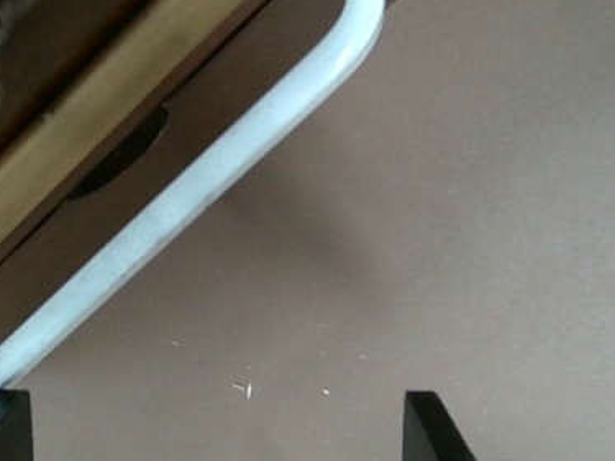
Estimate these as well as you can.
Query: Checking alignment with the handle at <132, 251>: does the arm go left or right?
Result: Left, no doubt.
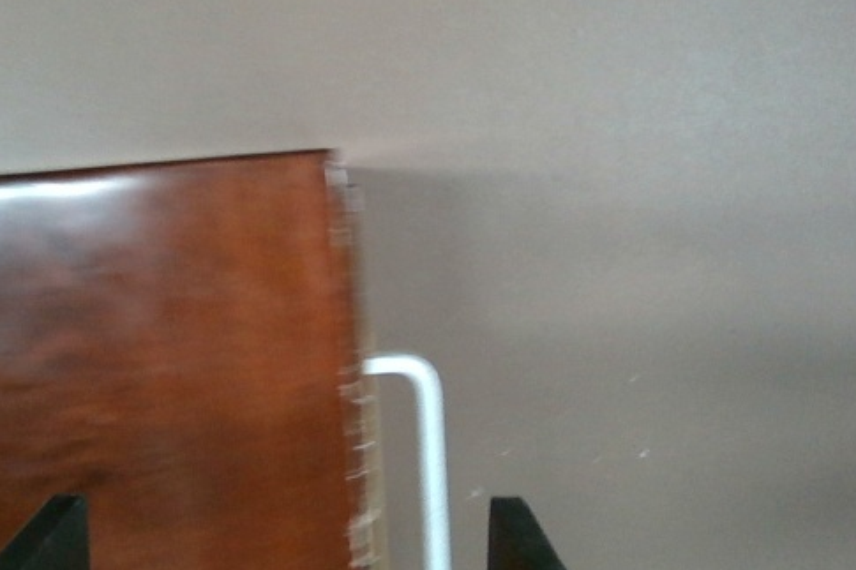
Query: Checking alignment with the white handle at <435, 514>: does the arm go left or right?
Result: Right, no doubt.
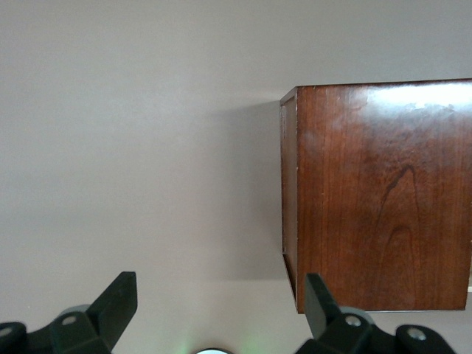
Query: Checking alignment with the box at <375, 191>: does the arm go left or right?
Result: Right, no doubt.
